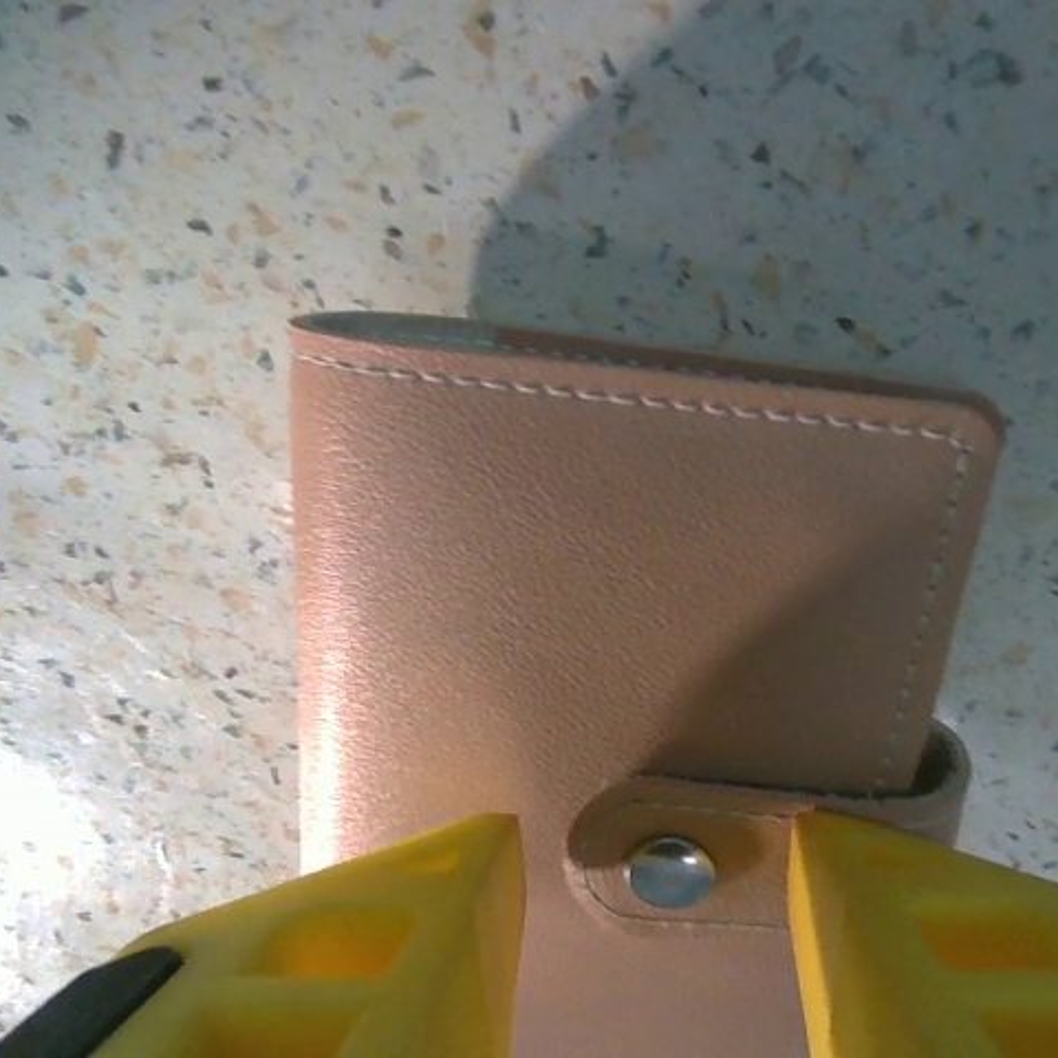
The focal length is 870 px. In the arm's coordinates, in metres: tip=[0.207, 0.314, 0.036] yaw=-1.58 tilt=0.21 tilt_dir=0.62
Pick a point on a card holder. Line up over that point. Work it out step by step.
Card holder: at (618, 596)
Going straight down, the gripper lands at: (655, 855)
Error right in the image ≈ -0.003 m
Error up in the image ≈ 0.029 m
Image right, in the arm's axes = (cos(yaw), sin(yaw)) = (cos(-1.58), sin(-1.58)) = (-0.009, -1.000)
Image up, in the arm's axes = (-sin(yaw), cos(yaw)) = (1.000, -0.009)
Move = error right * image right + error up * image up = -0.003 * (-0.009, -1.000) + 0.029 * (1.000, -0.009) = (0.029, 0.003) m
Target = tip + move = (0.207, 0.314) + (0.029, 0.003) = (0.236, 0.317) m
Length of the move = sqrt(0.029^2 + 0.003^2) = 0.029 m
Lined up before the move (within 0.02 m)? 0.029 >= 0.02, so no
